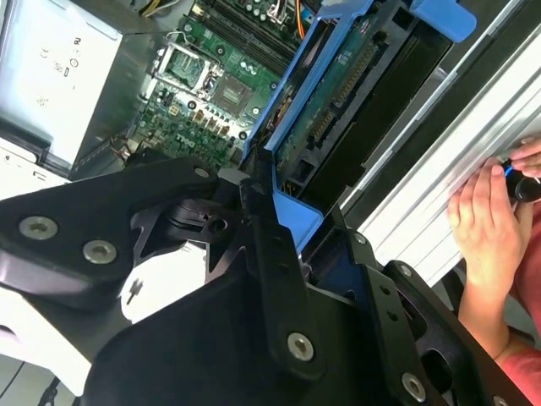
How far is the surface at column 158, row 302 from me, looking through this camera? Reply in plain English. Approximately 23.8 inches.
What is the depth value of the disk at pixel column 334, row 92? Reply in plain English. Somewhere near 4.7 inches.
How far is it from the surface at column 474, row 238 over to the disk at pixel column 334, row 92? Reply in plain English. Around 18.5 inches, point to point.
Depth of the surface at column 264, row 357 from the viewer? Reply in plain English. The depth is 2.4 inches.
